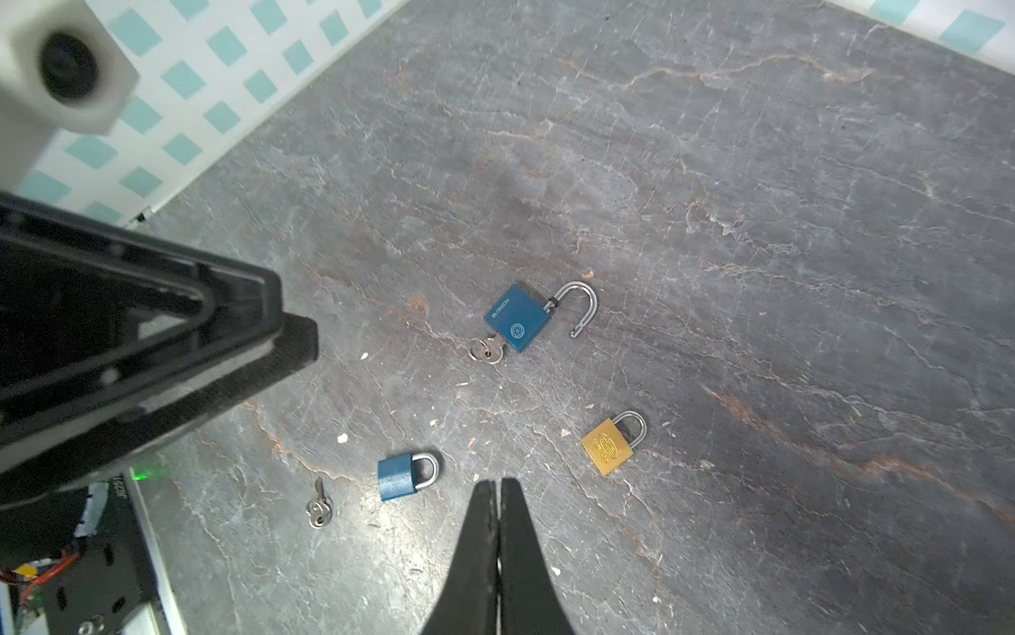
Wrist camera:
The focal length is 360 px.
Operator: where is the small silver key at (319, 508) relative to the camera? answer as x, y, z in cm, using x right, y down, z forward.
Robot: (-13.0, 13.8, 25.7)
